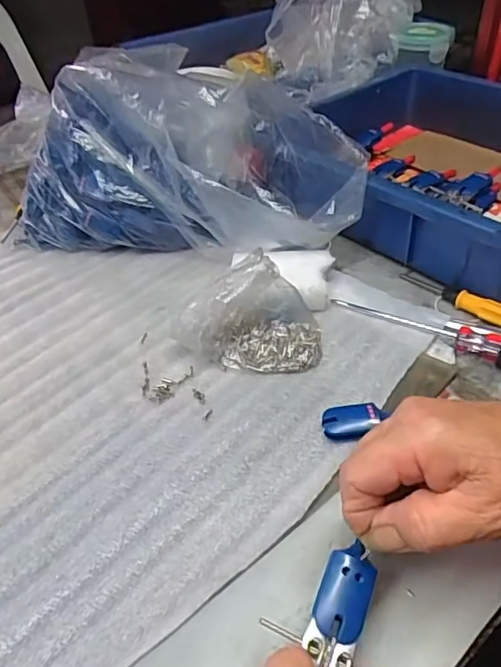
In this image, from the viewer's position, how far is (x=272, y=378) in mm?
372

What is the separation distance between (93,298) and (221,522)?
9.41 inches

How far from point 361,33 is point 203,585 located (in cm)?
65.6

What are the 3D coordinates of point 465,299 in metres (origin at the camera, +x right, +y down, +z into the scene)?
(0.171, -0.027, 0.419)

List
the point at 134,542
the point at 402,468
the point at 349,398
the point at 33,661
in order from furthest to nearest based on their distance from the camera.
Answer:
the point at 349,398
the point at 134,542
the point at 33,661
the point at 402,468

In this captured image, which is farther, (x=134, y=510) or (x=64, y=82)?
(x=64, y=82)

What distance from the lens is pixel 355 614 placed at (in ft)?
0.734

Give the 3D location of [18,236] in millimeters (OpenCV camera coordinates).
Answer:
(-228, -96, 517)

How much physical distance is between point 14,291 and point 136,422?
20.0 centimetres

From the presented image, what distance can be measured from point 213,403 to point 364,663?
6.97 inches

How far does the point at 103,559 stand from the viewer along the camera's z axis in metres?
0.282

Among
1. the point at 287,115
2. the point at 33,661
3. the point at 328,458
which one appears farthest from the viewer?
the point at 287,115

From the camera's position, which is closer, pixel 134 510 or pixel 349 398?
pixel 134 510

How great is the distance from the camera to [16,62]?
1164 millimetres

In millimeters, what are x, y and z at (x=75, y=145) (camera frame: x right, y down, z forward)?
(-158, -170, 476)

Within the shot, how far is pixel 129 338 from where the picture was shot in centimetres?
41.3

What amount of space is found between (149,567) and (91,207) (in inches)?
12.83

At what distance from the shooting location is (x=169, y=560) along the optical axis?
0.279 m

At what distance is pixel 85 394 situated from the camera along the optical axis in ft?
1.220

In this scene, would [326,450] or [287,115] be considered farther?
[287,115]

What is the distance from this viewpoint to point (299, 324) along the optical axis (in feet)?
1.279

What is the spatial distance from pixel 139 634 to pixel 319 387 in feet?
0.612

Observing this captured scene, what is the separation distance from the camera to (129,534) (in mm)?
292
